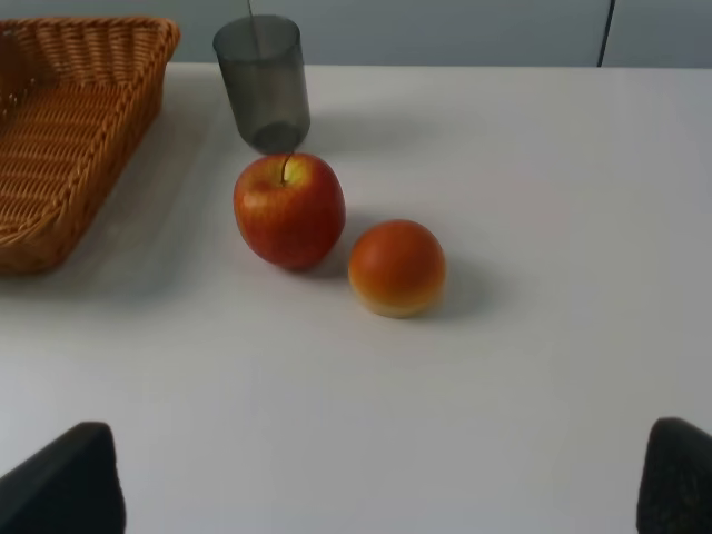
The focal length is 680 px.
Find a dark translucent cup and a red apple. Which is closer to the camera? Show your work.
Dark translucent cup: pixel (263, 80), depth ≈ 53.0 cm
Red apple: pixel (288, 209), depth ≈ 45.3 cm
Comparison: 45.3 < 53.0
Closer to the camera: red apple
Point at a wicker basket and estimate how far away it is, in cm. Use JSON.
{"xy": [68, 134], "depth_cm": 61.0}
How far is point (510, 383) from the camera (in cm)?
42.9
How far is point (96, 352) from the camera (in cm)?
46.3
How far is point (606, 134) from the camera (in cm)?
57.7
